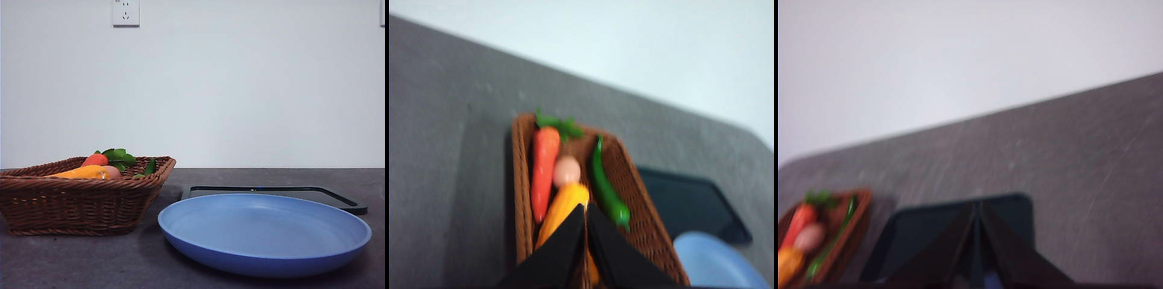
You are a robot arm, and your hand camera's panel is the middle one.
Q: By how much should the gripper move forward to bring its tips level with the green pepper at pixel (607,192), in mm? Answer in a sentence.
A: The remaining forward travel before the fingers are even with the green pepper at pixel (607,192) is 259 millimetres.
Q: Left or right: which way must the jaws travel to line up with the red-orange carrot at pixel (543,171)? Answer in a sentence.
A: To line up with the red-orange carrot at pixel (543,171), the gripper must shift left.
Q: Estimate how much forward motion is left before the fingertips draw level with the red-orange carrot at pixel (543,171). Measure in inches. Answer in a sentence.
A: Along where the gripper points, the separation between its tips and the red-orange carrot at pixel (543,171) is 9.2 inches.
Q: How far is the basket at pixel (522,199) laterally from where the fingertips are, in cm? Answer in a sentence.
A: The left/right displacement of the basket at pixel (522,199) relative to the tool tip is 7.2 centimetres left.
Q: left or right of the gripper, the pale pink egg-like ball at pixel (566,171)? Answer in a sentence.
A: The side of the gripper that the pale pink egg-like ball at pixel (566,171) is on is the left.
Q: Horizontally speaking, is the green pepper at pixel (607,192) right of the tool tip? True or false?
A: True
